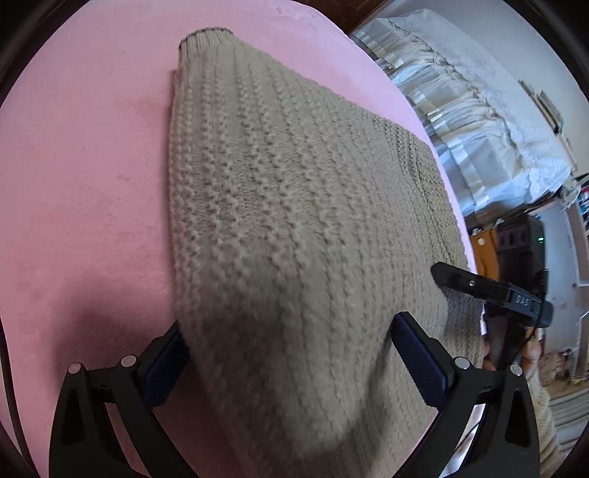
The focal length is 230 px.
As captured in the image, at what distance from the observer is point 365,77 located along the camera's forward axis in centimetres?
39.1

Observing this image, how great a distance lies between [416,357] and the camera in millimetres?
80

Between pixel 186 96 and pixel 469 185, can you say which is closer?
pixel 186 96

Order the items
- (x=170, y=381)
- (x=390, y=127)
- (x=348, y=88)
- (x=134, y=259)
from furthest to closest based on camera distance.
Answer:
(x=348, y=88)
(x=390, y=127)
(x=134, y=259)
(x=170, y=381)

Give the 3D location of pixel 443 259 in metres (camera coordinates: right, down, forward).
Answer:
(0.136, 0.009, 0.175)

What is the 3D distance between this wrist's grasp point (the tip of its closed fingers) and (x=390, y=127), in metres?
0.199

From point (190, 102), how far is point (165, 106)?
0.034m

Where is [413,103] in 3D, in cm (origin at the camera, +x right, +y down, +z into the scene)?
(60.8, -75.0, 85.8)

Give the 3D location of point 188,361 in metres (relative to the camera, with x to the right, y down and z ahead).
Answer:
(-0.049, 0.052, 0.088)

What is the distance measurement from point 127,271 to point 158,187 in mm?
49

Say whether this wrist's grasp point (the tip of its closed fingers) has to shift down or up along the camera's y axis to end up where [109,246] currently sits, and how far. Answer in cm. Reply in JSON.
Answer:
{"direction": "up", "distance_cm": 3.7}

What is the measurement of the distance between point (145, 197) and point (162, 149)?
34 millimetres

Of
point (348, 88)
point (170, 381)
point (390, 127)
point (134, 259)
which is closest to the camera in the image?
point (170, 381)

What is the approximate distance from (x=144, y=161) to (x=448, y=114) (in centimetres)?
117.9

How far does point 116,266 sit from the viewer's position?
8.3 centimetres

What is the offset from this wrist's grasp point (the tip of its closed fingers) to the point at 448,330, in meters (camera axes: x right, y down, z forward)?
(0.139, 0.037, 0.029)

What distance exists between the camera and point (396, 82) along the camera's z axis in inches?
34.99

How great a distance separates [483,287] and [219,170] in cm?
20.4

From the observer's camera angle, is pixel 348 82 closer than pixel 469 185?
Yes

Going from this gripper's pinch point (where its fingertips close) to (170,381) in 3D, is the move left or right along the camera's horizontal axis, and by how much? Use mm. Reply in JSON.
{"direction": "left", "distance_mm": 48}

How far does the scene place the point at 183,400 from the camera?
81 millimetres

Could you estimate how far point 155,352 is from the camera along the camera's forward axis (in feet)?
0.220

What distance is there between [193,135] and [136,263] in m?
0.071

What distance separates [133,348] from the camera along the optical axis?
0.250ft

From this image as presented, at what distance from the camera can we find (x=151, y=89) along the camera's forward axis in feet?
0.376

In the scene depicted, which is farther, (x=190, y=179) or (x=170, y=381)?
(x=190, y=179)

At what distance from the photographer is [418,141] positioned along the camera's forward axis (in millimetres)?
204
